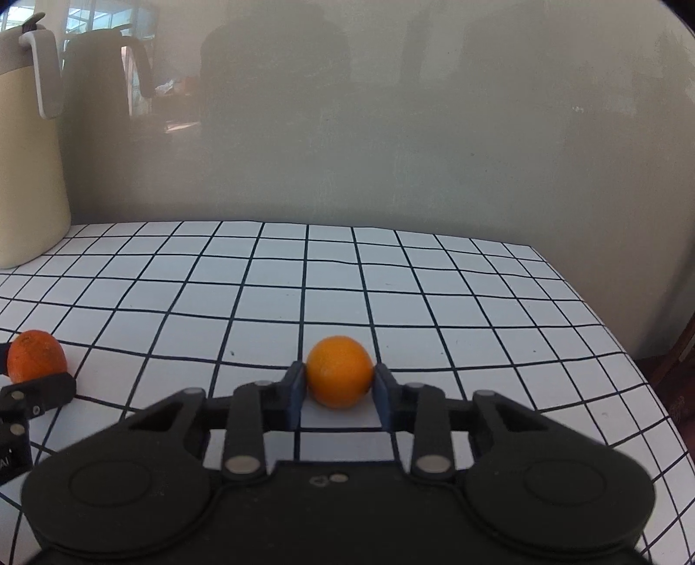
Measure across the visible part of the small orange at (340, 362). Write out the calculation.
Physical size ~ 3.3 cm
Endpoints: (340, 335), (340, 409)
Size in pixels = 409 - 335 = 74 px
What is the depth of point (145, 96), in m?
0.268
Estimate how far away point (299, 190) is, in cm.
35.1
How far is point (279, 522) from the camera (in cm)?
4.2
